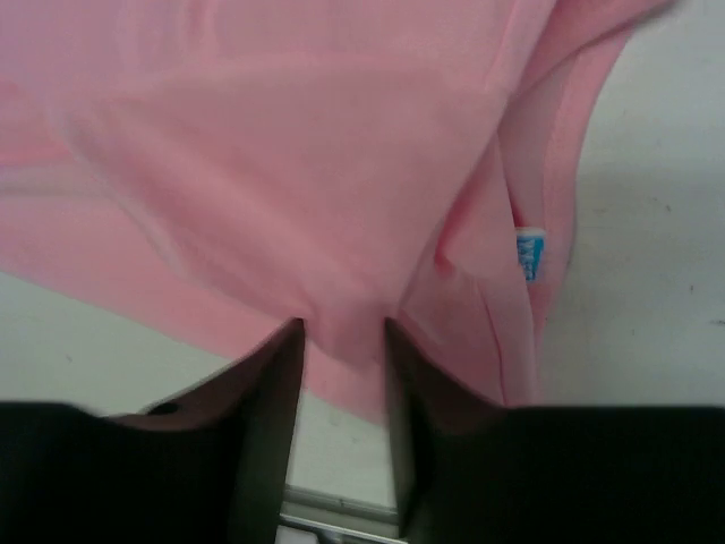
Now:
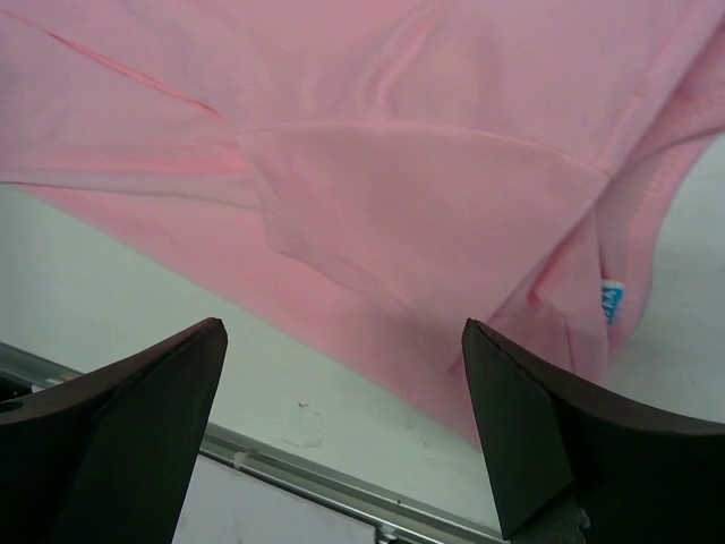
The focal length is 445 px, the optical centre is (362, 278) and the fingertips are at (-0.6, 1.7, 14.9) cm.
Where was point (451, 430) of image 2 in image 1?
[373, 422]
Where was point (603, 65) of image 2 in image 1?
out of view
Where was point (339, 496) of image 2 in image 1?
[284, 507]
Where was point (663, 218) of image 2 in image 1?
[581, 142]
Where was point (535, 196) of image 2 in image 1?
[425, 136]
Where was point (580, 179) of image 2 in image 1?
[472, 103]
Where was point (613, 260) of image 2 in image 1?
[528, 202]
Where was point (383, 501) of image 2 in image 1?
[326, 504]
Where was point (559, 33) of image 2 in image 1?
out of view
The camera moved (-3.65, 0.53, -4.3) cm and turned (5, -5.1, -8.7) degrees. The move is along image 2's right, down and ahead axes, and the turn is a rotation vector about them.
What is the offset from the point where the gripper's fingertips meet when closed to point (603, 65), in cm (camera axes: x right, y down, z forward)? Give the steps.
In image 1: out of view, so can't triangulate
Depth by eye ≈ 18.7 cm
Right of the camera ≈ 10.2 cm
Down from the camera ≈ -9.1 cm
Offset = (right, down, depth) - fingertips = (10.2, -9.1, 18.7) - (-0.6, 1.7, 14.9) = (10.8, -10.8, 3.8) cm
Is that point where the fingertips would close? no
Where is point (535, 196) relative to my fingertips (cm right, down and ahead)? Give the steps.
In image 1: (425, 136)
Lens distortion: small
With the camera's turn undone = (425, 136) rotated by (-5, 5.1, 8.7) degrees = (482, 189)
Parallax in x = 482 - 535 = -53 px
Pixels from centre = 482 - 362 = 120 px
Depth = (focal length · move right - pixels from centre · move ahead) / parallax = (445 · (-3.65) - 120 · (-4.3)) / (-53) = (-1624.25 - (-516)) / (-53) = -1108.25 / (-53) = 20.9 cm
Right of the camera = (x - centre x) · depth / focal length = (535 - 362) · 20.9 / 445 = 8.1 cm
Down from the camera = (y - centre y) · depth / focal length = (196 - 278) · 20.9 / 445 = -3.9 cm
Offset = (right, down, depth) - fingertips = (8.1, -3.9, 20.9) - (-0.6, 1.7, 14.9) = (8.7, -5.6, 6.0) cm
Is that point where the fingertips would close? no
